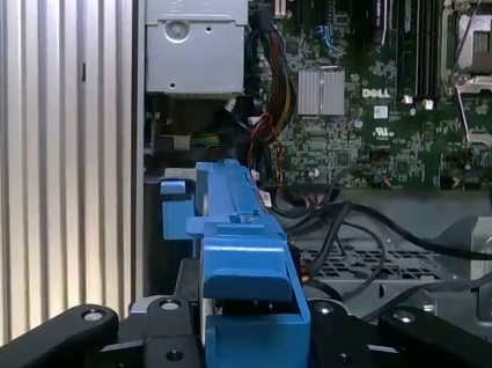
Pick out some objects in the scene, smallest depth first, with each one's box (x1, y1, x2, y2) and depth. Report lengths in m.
- black cable: [304, 278, 344, 302]; 0.366 m
- black cable: [308, 201, 352, 278]; 0.397 m
- black cable: [271, 201, 314, 219]; 0.436 m
- black cable: [286, 204, 342, 238]; 0.446 m

